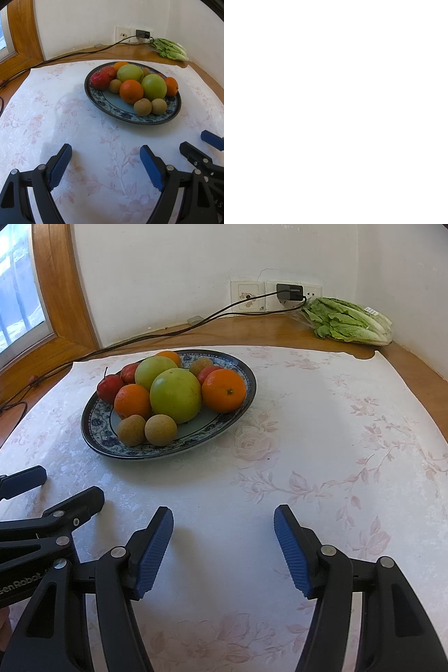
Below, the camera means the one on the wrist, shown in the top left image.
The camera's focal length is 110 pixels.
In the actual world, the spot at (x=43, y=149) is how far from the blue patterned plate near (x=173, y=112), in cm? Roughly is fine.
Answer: roughly 19 cm
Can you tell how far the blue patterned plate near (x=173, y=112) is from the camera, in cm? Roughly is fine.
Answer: Roughly 14 cm.
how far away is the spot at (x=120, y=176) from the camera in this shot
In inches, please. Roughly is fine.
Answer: Approximately 4 in.
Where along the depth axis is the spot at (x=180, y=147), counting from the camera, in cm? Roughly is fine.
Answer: Depth: 12 cm.
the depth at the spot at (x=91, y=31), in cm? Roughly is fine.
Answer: The spot at (x=91, y=31) sits about 35 cm away.
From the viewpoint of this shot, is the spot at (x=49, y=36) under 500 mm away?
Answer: Yes.
